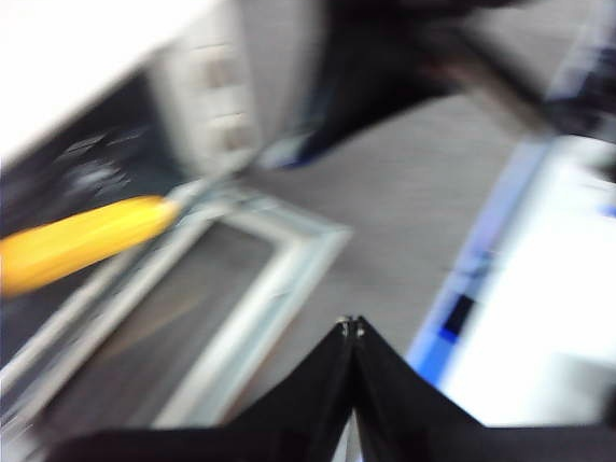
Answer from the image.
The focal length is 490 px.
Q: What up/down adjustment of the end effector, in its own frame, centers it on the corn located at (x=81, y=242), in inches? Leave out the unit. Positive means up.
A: -2.8
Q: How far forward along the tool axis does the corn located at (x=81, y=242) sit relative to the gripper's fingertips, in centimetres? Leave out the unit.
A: 25.7
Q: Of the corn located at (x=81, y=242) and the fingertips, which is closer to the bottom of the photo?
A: the fingertips
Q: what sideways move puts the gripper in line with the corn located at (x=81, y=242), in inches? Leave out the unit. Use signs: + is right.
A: -8.5
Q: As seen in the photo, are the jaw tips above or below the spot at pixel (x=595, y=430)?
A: above
